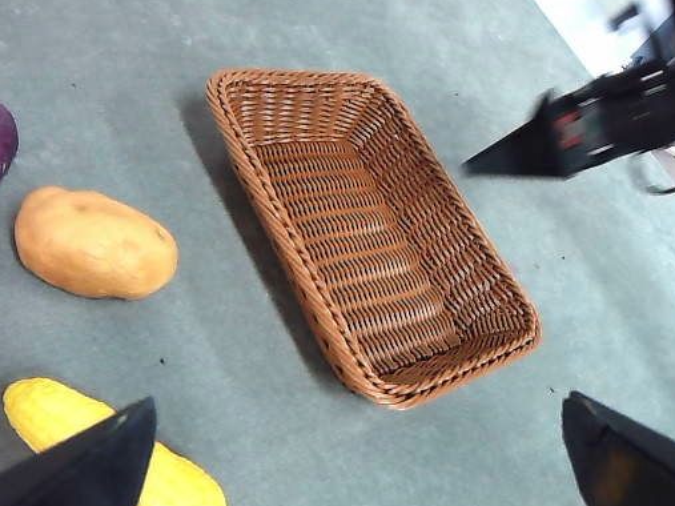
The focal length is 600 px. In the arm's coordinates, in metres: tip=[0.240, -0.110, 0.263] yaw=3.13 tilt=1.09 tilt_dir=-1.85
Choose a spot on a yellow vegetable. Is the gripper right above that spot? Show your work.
Yellow vegetable: pixel (179, 505)
Spot straight below the gripper: below the picture
Offset right in the picture ≈ 0.000 m
Offset up in the picture ≈ 0.046 m
Picture right, in the arm's axes = (cos(yaw), sin(yaw)) = (cos(3.13), sin(3.13)) = (-1.000, 0.012)
Picture up, in the arm's axes = (-sin(yaw), cos(yaw)) = (-0.012, -1.000)
Move = offset right · picture right + offset up · picture up = 0.000 · (-1.000, 0.012) + 0.046 · (-0.012, -1.000) = (-0.001, -0.046) m
Target = tip + move = (0.240, -0.110) + (-0.001, -0.046) = (0.239, -0.156) m
Distance to move = √((-0.001)² + (-0.046)²) = 0.046 m
Lined up (within 0.02 m)? 0.046 ≥ 0.02, so no
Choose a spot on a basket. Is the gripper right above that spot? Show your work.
Basket: pixel (365, 227)
Spot straight below the gripper: below the picture
Offset right in the picture ≈ 0.120 m
Offset up in the picture ≈ 0.314 m
Picture right, in the arm's axes = (cos(yaw), sin(yaw)) = (cos(3.13), sin(3.13)) = (-1.000, 0.012)
Picture up, in the arm's axes = (-sin(yaw), cos(yaw)) = (-0.012, -1.000)
Move = offset right · picture right + offset up · picture up = 0.120 · (-1.000, 0.012) + 0.314 · (-0.012, -1.000) = (-0.124, -0.313) m
Target = tip + move = (0.240, -0.110) + (-0.124, -0.313) = (0.116, -0.423) m
Distance to move = √((-0.124)² + (-0.313)²) = 0.337 m
Lined up (within 0.02 m)? 0.337 ≥ 0.02, so no
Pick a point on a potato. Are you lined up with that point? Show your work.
Potato: pixel (93, 243)
Spot straight below the gripper: below the picture
Offset right in the picture ≈ -0.077 m
Offset up in the picture ≈ 0.180 m
Picture right, in the arm's axes = (cos(yaw), sin(yaw)) = (cos(3.13), sin(3.13)) = (-1.000, 0.012)
Picture up, in the arm's axes = (-sin(yaw), cos(yaw)) = (-0.012, -1.000)
Move = offset right · picture right + offset up · picture up = -0.077 · (-1.000, 0.012) + 0.180 · (-0.012, -1.000) = (0.075, -0.181) m
Target = tip + move = (0.240, -0.110) + (0.075, -0.181) = (0.315, -0.291) m
Distance to move = √(0.075² + (-0.181)²) = 0.196 m
Lined up (within 0.02 m)? 0.196 ≥ 0.02, so no
